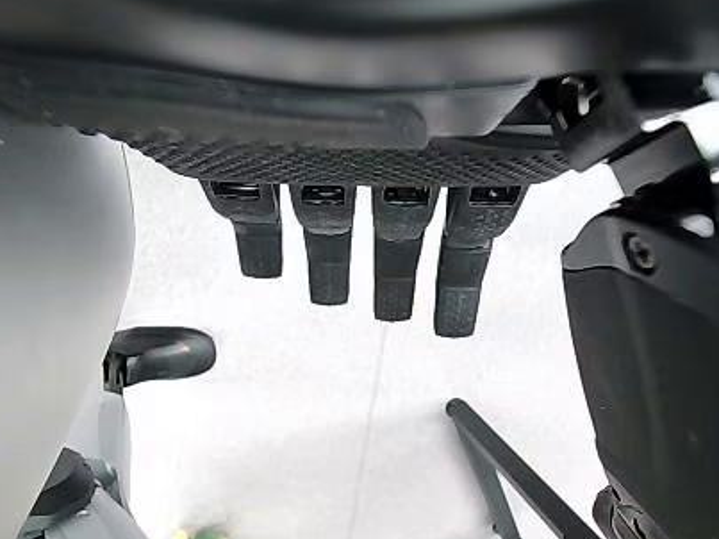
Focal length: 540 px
> Distance, the surface at (20, 134) to the surface at (595, 161)? Answer in centimeters.
9.0
> Does the surface at (357, 6) lie beyond 10 cm of the camera? Reply YES or NO.
NO
> the depth at the surface at (595, 161)? Answer in centimeters.
7.4
> i need the depth for the surface at (623, 263)
Answer in centimeters.
8.5
> Looking at this photo, what's the depth of the surface at (625, 188)? Answer in centimeters.
8.4
> Quick one: depth of the surface at (20, 134)? Answer in centimeters.
9.4
